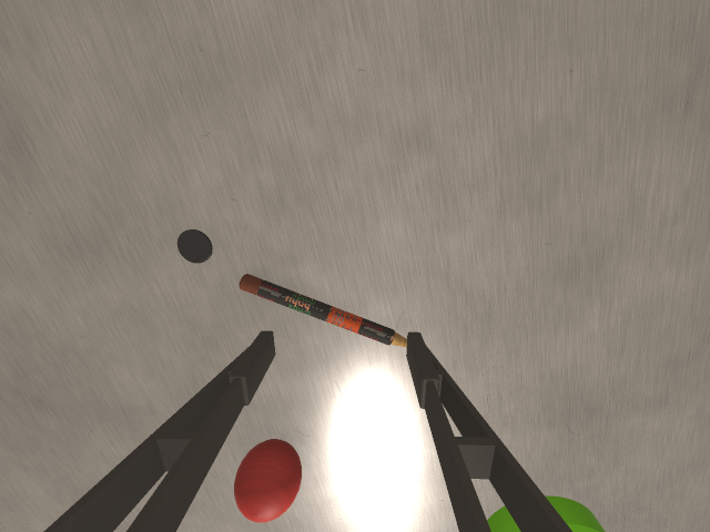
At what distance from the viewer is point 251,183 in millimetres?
139

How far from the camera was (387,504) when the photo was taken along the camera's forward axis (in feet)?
0.676

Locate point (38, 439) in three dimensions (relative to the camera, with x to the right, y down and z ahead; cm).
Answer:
(-24.7, 13.5, 20.2)

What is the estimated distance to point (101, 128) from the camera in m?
0.134

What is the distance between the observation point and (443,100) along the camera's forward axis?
0.408 ft

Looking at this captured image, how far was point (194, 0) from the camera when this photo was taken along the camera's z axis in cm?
11.7

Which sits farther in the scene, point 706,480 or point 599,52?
point 706,480

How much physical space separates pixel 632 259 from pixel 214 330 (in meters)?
0.249

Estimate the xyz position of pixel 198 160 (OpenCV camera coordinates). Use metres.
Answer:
(-0.083, -0.056, 0.137)

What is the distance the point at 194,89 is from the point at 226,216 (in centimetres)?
6.3

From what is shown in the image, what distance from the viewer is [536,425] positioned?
0.177 meters

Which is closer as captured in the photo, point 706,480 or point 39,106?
point 39,106

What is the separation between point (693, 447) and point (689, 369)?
2.64 inches

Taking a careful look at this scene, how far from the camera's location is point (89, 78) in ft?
0.420

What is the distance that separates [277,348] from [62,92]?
0.577 ft

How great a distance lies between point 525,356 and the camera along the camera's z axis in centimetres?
16.3
